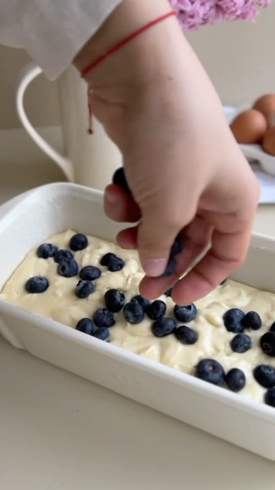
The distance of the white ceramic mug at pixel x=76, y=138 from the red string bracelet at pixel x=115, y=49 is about 11.2 in.
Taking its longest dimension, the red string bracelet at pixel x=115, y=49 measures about 3.0 in.
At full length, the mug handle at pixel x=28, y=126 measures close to 4.3 in.
